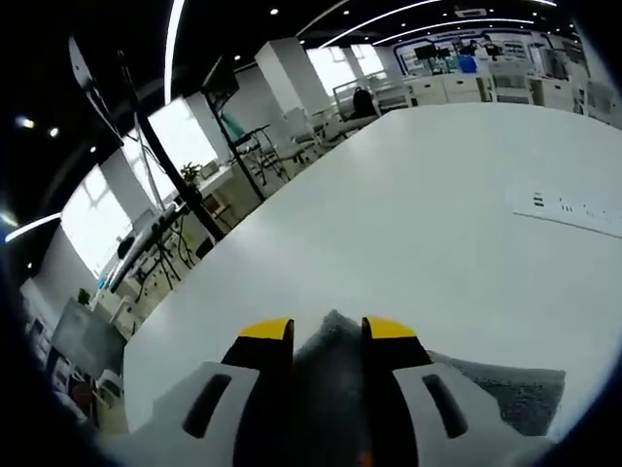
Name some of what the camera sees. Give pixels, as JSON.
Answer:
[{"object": "white power strip", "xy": [573, 209]}]

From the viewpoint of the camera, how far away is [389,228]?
219 mm

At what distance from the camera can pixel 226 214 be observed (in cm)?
298.2

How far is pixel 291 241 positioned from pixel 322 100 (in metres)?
4.29

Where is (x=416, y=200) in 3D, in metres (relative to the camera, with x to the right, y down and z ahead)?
(0.116, -0.031, 0.233)

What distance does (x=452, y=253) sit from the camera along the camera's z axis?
0.16 meters

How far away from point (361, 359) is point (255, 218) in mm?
354

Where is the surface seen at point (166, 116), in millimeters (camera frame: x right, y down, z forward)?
(-3278, -2326, 2934)

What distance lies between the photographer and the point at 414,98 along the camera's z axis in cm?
194.1

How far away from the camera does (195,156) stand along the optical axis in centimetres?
357.5

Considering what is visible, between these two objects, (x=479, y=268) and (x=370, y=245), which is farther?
(x=370, y=245)

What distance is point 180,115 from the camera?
313.8 centimetres

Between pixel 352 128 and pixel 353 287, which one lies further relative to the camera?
pixel 352 128

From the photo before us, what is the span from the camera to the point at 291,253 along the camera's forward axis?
0.26 metres

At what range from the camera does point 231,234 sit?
405 mm

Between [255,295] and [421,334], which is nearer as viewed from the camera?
[421,334]

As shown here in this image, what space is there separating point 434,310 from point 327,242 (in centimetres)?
15.0

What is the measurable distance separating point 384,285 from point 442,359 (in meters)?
0.08
